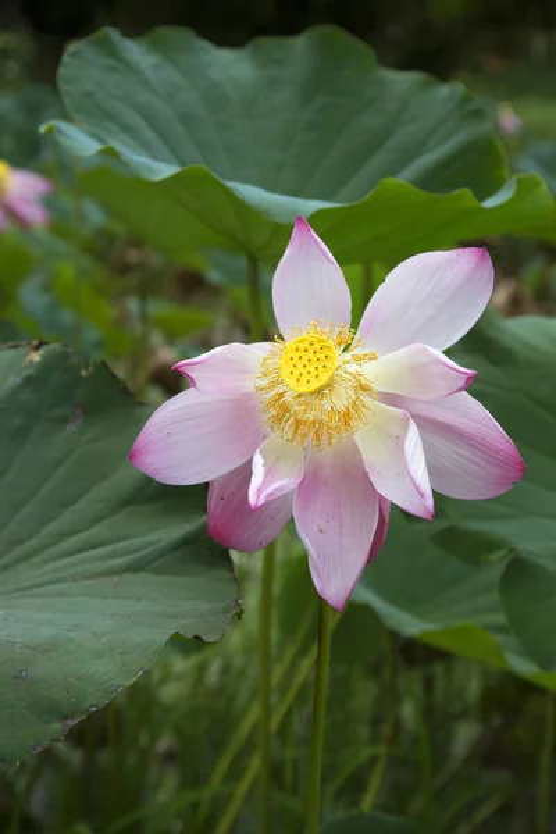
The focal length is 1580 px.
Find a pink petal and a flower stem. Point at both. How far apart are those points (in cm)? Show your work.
Pink petal: pixel (337, 519), depth ≈ 71.6 cm
Flower stem: pixel (317, 719), depth ≈ 77.4 cm
Gap in the image plane ≈ 10.2 cm
Depth gap = 77.4 - 71.6 = 5.8 cm
Total distance = √(gap in the image plane² + depth gap²) = √(10.2² + 5.8²) = 11.7 cm
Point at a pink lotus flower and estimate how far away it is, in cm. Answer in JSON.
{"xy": [337, 413], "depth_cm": 73.1}
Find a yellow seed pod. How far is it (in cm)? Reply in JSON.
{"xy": [309, 363], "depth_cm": 73.4}
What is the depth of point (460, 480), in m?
0.724
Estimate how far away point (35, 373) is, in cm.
90.5
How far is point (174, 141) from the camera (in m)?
1.068
